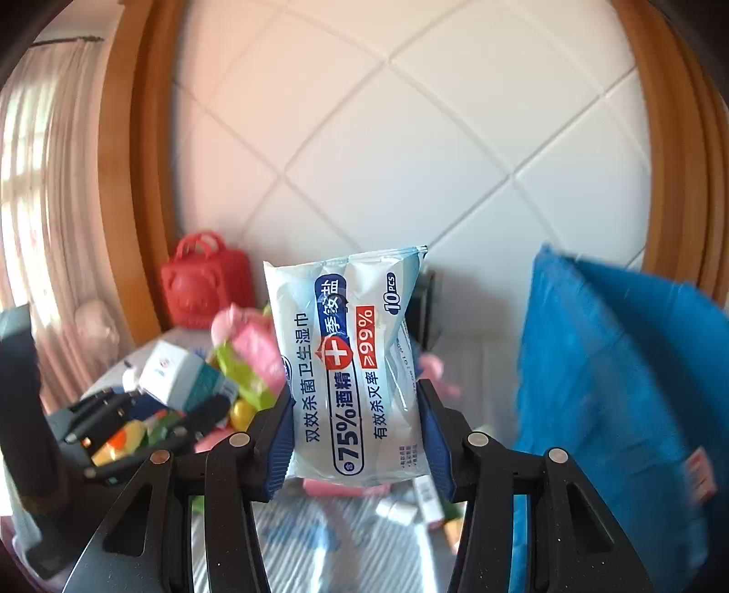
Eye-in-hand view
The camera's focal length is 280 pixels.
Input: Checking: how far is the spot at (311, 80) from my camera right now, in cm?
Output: roughly 53.9 cm
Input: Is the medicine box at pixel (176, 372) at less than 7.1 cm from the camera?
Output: nope
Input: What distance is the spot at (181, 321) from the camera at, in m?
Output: roughly 0.769 m
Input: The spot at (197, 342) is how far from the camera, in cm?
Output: roughly 72.6 cm
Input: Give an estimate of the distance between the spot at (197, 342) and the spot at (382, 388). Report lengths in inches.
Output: roughly 31.4 in
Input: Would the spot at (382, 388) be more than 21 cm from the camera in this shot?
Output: nope
